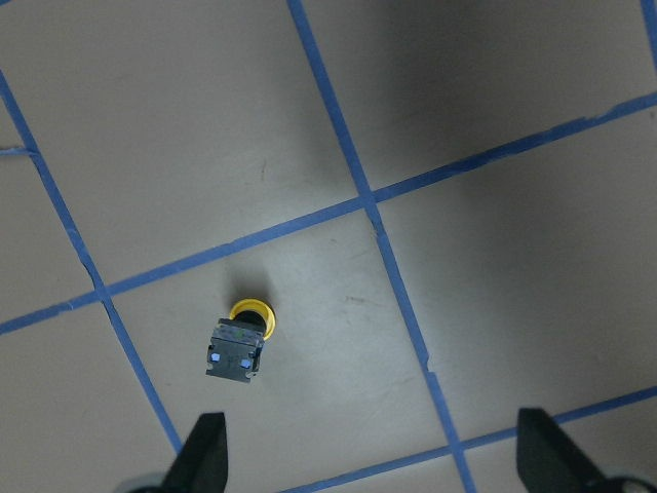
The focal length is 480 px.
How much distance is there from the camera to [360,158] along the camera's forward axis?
0.372m

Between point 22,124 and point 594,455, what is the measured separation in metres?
0.560

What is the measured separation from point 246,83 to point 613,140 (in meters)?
0.283

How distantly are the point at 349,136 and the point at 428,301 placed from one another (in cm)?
15.0

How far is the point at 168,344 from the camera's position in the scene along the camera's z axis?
414mm

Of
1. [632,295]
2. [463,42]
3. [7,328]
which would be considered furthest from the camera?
[7,328]

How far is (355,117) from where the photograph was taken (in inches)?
14.38

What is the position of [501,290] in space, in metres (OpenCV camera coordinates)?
(0.140, 0.034, 0.393)

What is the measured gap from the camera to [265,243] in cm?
39.1

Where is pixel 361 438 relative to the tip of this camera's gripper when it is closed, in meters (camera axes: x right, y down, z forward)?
(0.015, 0.113, 0.269)

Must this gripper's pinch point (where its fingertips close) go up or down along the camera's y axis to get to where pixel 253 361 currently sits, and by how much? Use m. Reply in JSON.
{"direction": "down", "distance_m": 0.022}

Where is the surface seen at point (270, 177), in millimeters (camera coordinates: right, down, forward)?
(-48, -57, 378)

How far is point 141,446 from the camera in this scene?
438 mm

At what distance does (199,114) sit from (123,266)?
0.467ft

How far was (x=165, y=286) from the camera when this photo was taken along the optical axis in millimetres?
402

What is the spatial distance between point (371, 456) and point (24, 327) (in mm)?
329

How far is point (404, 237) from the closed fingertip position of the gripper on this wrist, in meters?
0.240

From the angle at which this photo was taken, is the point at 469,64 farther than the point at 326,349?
No

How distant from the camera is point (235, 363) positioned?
337 millimetres

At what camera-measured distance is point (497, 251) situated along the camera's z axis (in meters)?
0.385

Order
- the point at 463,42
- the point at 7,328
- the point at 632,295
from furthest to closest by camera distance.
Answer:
1. the point at 7,328
2. the point at 632,295
3. the point at 463,42

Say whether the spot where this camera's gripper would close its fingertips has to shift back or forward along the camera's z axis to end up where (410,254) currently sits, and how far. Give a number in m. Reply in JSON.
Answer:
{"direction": "forward", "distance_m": 0.228}

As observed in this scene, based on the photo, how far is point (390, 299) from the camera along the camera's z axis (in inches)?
15.68

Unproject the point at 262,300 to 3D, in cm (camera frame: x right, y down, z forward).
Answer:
(-5.8, 4.4, 40.2)

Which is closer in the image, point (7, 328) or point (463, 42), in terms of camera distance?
point (463, 42)

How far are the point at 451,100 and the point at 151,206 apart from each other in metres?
0.251

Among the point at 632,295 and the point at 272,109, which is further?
the point at 632,295
